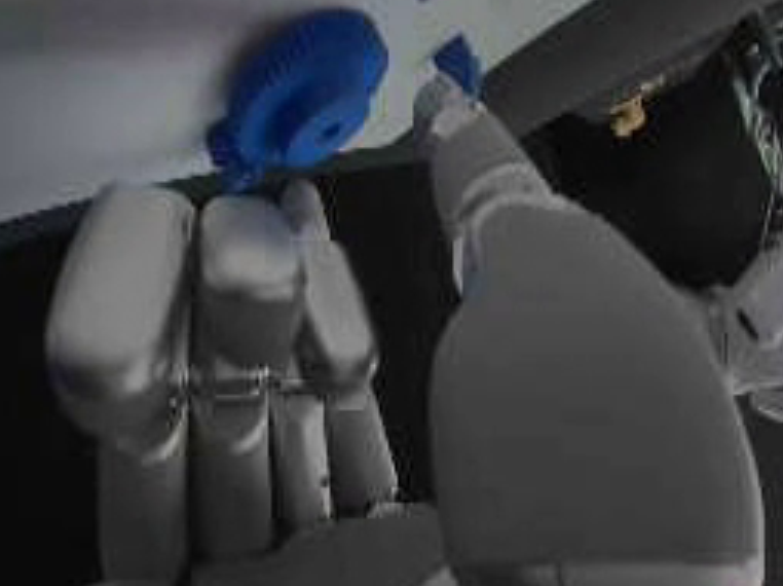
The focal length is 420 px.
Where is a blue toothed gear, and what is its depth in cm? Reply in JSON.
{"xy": [303, 94], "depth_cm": 13.0}
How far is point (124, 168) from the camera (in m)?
0.142
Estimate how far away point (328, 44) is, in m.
0.120
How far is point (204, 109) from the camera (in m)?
0.138
